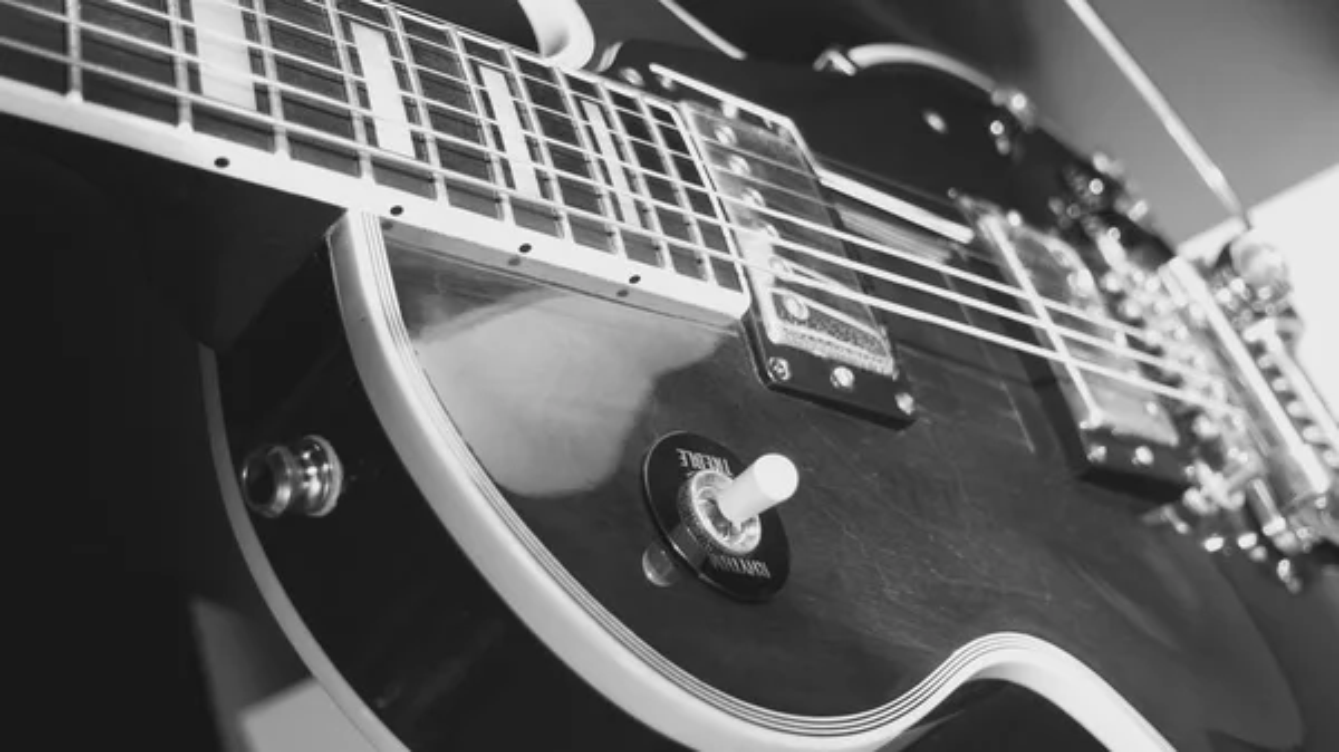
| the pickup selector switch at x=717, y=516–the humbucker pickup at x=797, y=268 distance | 9.2 cm. |
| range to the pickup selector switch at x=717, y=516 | 38.7 cm. |
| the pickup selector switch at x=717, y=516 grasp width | 3.6 cm. |
